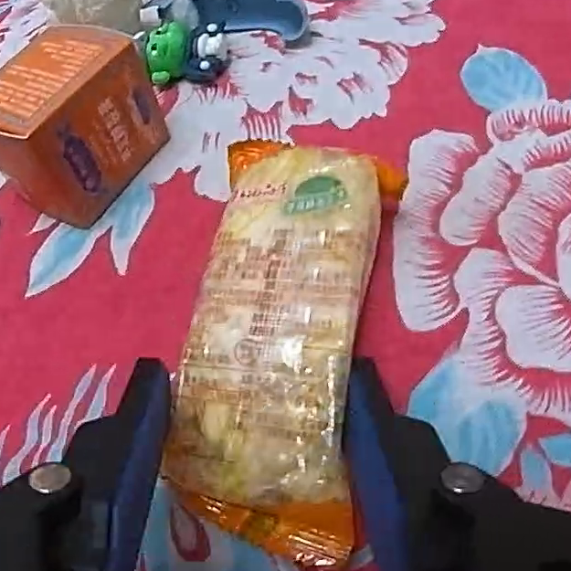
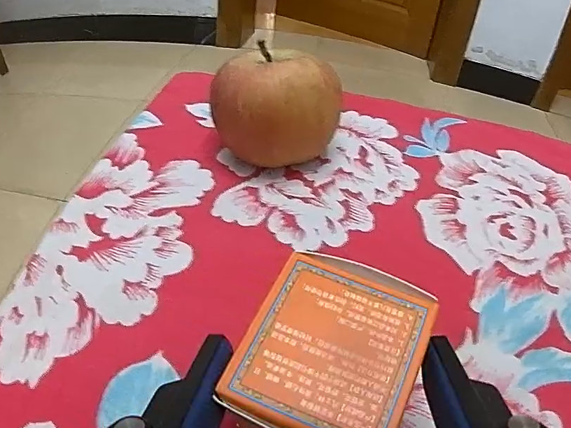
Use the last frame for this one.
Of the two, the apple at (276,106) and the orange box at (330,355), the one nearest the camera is the orange box.
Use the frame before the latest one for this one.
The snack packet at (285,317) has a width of 0.037 m.
